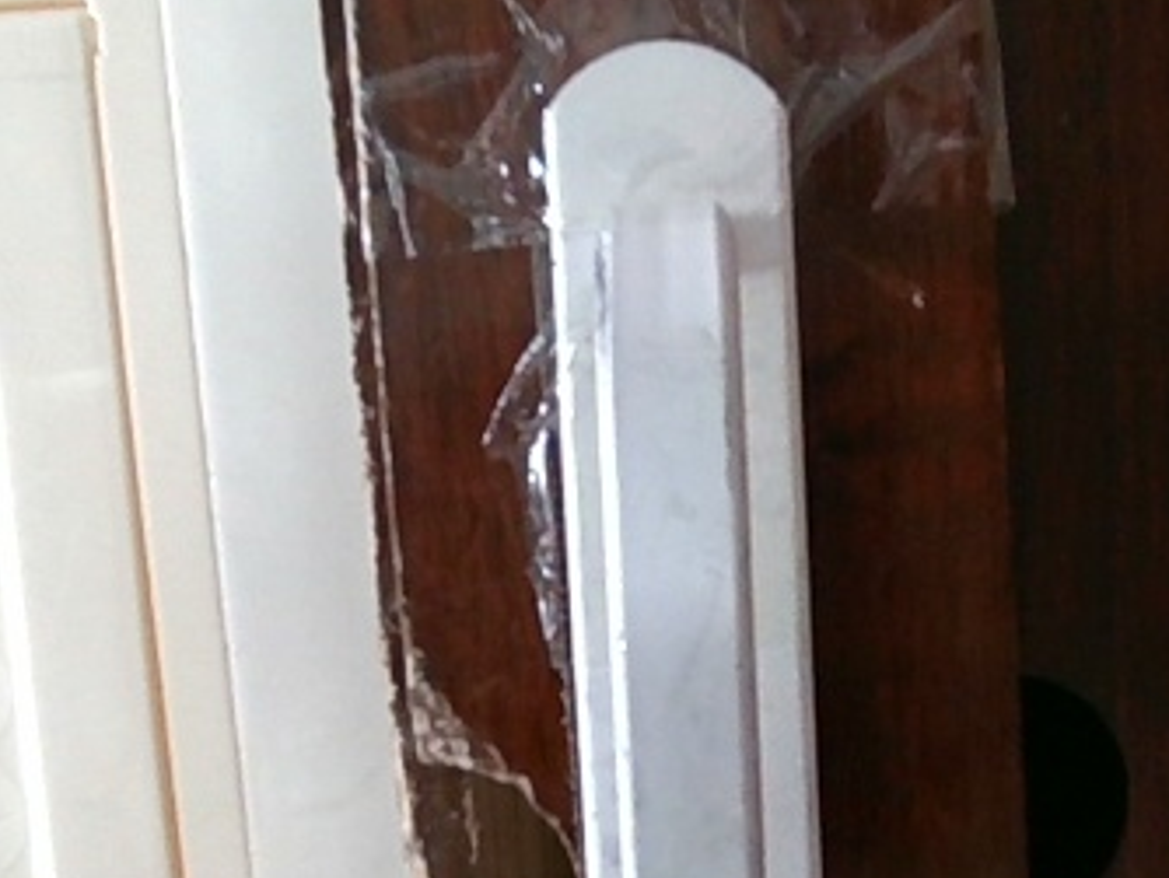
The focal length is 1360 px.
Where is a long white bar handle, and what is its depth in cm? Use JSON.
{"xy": [684, 547], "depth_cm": 13.8}
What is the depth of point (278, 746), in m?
0.225
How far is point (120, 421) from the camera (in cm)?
22.0
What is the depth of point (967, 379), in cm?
17.3
